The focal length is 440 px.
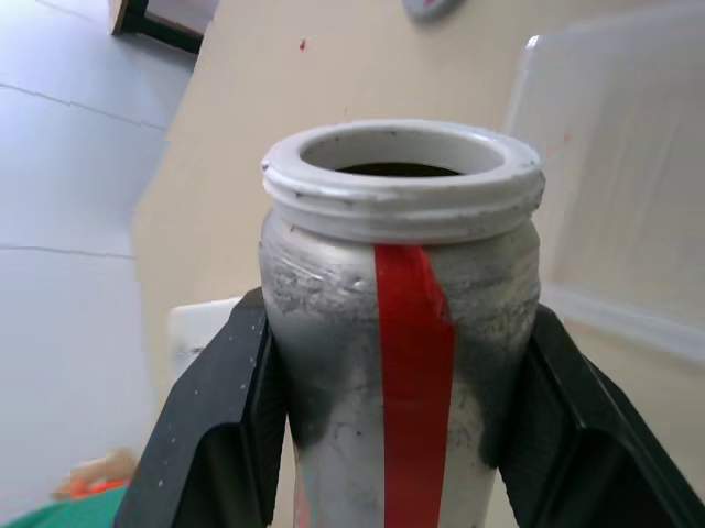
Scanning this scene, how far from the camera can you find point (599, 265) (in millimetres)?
181

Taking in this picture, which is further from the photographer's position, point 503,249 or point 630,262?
point 630,262

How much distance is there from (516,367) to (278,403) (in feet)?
0.126

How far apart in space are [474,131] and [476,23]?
233 mm

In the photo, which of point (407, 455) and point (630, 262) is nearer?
point (407, 455)

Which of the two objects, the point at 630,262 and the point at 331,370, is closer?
the point at 331,370

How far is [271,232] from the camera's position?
6.5 cm

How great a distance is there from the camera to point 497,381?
0.211 ft

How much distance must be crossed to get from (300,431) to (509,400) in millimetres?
36

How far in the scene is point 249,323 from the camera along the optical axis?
0.236 ft

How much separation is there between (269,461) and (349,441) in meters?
0.013

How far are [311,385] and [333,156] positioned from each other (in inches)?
1.47

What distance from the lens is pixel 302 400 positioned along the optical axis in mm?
70

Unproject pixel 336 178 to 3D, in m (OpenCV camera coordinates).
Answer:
(-0.002, -0.011, 0.056)

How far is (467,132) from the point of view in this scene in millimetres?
70

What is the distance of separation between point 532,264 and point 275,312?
39mm

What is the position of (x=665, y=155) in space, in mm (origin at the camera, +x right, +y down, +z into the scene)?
(123, -43, 167)

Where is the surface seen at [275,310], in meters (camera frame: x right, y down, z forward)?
(-0.012, 0.007, 0.066)

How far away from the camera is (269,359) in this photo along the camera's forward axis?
66 mm

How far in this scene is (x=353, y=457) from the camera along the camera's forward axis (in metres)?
0.069

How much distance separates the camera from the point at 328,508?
0.077m
